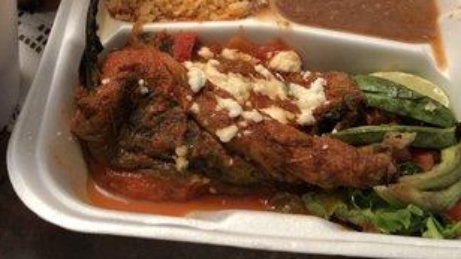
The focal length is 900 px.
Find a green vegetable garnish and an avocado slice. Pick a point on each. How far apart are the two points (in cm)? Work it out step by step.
Green vegetable garnish: at (404, 101), depth ≈ 42.7 cm
Avocado slice: at (422, 196), depth ≈ 38.8 cm
Difference in the image plane ≈ 3.9 cm
Depth difference = 42.7 − 38.8 = 3.9 cm
Total distance = √(difference in the image plane² + depth difference²) = √(3.9² + 3.9²) = 5.5 cm
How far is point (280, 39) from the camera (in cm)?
46.7
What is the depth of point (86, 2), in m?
0.46
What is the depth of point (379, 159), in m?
0.40
